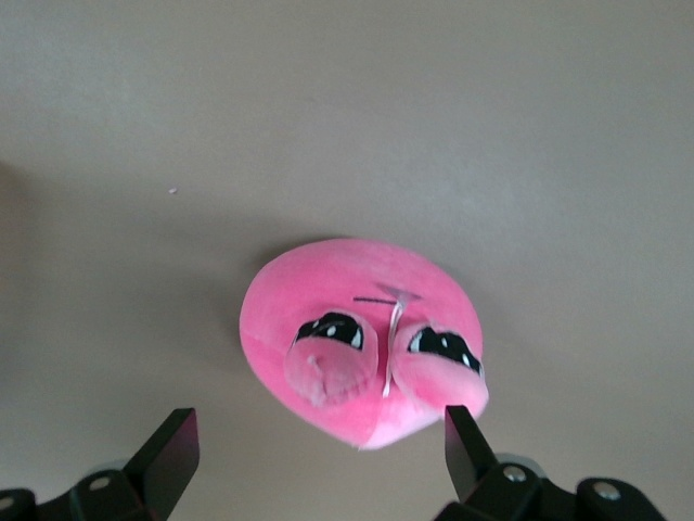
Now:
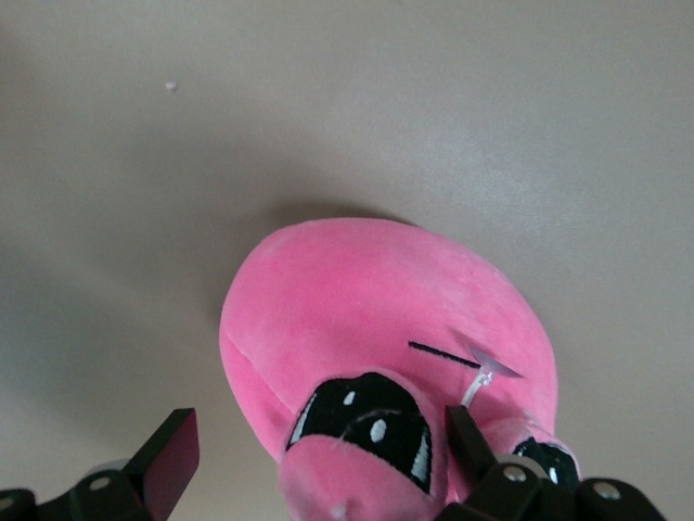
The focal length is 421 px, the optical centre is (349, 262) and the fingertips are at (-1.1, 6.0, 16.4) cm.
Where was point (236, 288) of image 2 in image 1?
[246, 301]
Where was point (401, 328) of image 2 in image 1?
[347, 291]
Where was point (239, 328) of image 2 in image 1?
[251, 323]
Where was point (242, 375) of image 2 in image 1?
[258, 352]
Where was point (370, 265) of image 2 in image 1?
[323, 262]
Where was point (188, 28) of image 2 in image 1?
[176, 151]
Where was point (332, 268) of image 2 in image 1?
[300, 270]
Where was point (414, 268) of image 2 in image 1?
[351, 259]
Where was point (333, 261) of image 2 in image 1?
[300, 266]
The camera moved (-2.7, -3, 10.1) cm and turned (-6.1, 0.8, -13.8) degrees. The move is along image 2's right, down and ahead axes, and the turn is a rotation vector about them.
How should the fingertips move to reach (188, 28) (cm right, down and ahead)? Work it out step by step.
Same point in image 1: (176, 151)
Lens distortion: small
With the camera's turn undone = (176, 151) rotated by (6.1, -0.8, 13.8) degrees = (201, 60)
Shift in y = 60 - 28 = 32 px
Pixels from centre = 60 - 262 = -202 px
Depth = (focal length * move down - pixels from centre * move ahead) / shift = (421 * (-3) - (-202) * 10.1) / 32 = (-1263 - (-2040.2)) / 32 = 777.2 / 32 = 24.3 cm
Right of the camera ≈ -9.5 cm
Down from the camera ≈ -13.6 cm
Offset = (right, down, depth) - fingertips = (-9.5, -13.6, 24.3) - (-1.1, 6.0, 16.4) = (-8.4, -19.6, 7.9) cm
Would closing now pinch that exact spot? no
